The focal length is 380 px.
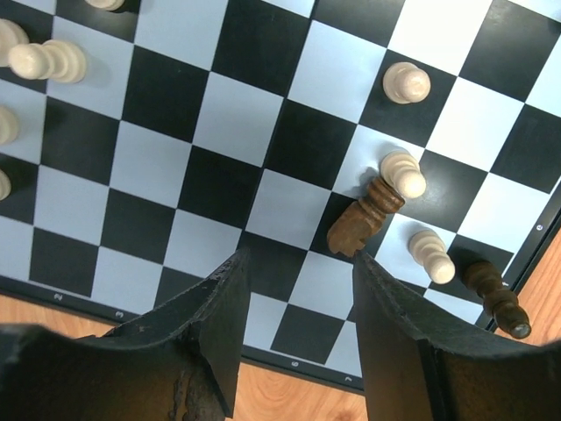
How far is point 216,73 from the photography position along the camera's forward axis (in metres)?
0.157

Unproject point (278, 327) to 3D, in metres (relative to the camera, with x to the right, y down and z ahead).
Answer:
(-0.001, 0.061, 0.199)

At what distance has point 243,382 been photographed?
0.769ft

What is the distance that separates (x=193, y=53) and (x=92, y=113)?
5.1 centimetres

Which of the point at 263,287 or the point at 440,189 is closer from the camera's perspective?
the point at 440,189

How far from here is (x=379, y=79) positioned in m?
0.153

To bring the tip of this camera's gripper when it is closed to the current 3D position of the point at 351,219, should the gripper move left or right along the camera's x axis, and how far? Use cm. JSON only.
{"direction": "right", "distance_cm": 2.2}

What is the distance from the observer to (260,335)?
0.661 ft

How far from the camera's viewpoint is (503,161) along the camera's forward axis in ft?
0.528

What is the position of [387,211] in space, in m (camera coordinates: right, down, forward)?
(0.045, 0.001, 0.158)

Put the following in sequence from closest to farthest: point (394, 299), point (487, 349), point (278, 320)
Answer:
point (487, 349) < point (394, 299) < point (278, 320)

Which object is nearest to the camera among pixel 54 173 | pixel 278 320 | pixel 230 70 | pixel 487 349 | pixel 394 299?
pixel 487 349

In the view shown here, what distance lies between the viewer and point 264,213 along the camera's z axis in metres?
0.177

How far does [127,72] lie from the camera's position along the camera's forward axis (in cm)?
16.0

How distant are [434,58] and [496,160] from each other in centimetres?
5.3

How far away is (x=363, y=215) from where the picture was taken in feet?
0.524

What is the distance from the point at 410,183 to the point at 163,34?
11.3 centimetres

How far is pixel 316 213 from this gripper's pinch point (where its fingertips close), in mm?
33

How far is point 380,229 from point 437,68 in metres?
0.073

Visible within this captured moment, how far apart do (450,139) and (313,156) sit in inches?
2.35

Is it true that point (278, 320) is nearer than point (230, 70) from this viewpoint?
No

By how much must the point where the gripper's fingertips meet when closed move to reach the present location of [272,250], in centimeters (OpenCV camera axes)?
(-1.2, 0.0, 3.4)

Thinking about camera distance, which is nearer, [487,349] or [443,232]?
[487,349]

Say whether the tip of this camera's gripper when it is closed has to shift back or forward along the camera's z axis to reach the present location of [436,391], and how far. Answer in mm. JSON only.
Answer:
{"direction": "back", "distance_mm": 93}

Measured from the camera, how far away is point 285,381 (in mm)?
232

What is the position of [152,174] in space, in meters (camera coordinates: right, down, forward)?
(-0.057, -0.016, 0.174)

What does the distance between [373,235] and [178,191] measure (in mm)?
93
